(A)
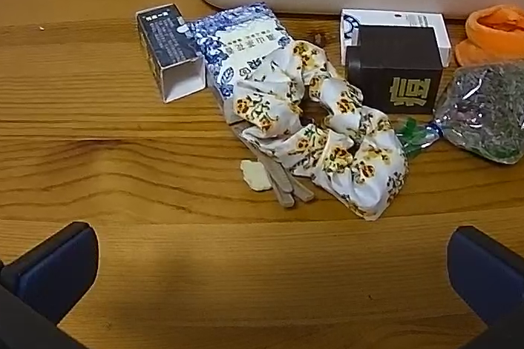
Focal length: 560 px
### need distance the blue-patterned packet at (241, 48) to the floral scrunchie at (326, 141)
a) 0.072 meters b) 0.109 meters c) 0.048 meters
a)

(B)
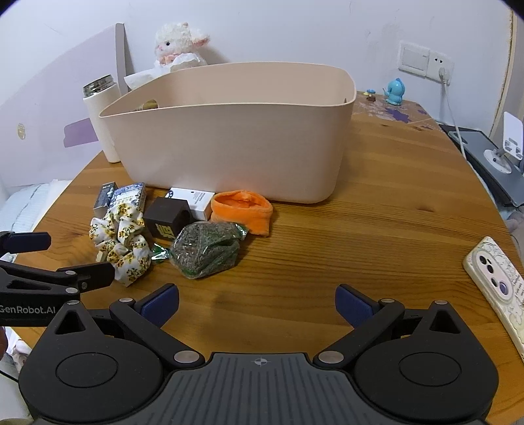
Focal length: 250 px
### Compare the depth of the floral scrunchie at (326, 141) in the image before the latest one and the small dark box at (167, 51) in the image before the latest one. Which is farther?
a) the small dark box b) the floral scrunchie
a)

